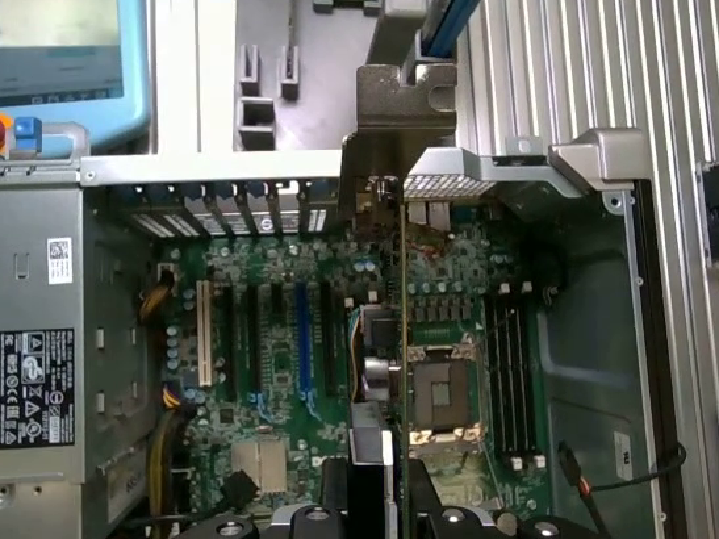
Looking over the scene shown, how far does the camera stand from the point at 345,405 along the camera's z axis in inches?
17.09

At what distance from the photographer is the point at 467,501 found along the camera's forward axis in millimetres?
436

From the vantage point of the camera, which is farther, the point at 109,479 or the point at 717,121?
the point at 717,121

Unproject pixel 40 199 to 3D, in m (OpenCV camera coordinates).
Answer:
(-0.180, -0.040, 0.283)

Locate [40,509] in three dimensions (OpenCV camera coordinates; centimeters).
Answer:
(-17.2, 12.9, 26.5)

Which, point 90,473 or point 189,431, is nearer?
point 90,473

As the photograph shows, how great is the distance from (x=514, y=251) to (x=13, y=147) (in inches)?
15.21

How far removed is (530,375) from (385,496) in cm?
37.3

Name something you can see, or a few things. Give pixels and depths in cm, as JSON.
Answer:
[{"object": "square silver processor socket", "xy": [442, 387], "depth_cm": 44.5}]

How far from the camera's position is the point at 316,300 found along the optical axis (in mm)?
441

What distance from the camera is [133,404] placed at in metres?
0.36

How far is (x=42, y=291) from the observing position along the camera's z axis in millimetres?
278

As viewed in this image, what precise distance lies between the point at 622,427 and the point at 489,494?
0.14 m

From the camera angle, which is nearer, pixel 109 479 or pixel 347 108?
pixel 109 479

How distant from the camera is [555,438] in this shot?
0.44 metres

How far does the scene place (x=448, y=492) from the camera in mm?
435

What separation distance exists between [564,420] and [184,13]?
494mm

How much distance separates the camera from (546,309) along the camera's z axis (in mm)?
455
